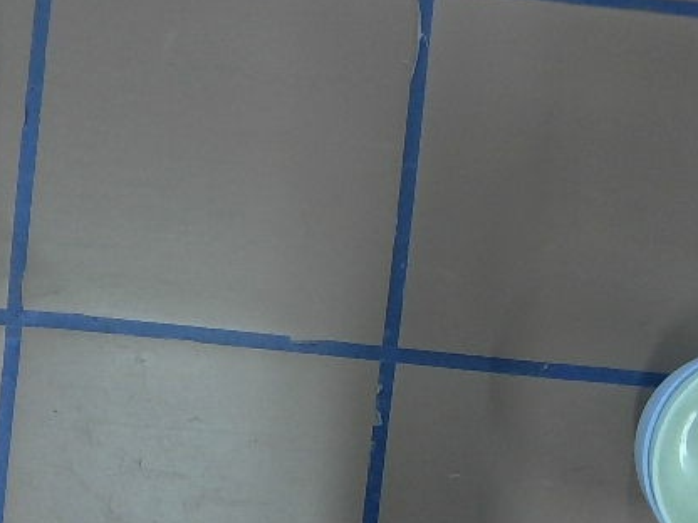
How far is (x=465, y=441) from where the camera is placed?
0.498 meters

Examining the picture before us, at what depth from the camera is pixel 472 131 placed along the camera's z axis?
1.631 ft

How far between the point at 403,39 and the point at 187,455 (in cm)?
29.6

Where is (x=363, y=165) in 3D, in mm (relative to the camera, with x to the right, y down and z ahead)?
(9, -61, 493)

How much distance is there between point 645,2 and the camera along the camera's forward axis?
50.4 cm

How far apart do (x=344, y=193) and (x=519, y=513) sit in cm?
23.4

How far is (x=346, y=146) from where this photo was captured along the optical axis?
1.614ft

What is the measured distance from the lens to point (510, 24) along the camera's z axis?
498 mm

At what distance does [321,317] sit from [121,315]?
0.126m

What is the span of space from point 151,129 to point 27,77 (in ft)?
0.275

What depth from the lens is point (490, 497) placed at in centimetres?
50.0

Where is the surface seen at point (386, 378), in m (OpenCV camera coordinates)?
(0.024, 0.074, 0.494)

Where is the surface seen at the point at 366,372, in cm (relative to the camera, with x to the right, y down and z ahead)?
(1.1, 7.1, 49.3)

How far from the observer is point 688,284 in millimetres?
509

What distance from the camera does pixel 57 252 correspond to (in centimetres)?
48.0

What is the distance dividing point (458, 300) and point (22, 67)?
31.1 centimetres

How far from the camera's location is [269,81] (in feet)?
1.603

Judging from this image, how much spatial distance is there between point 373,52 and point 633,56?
0.164m
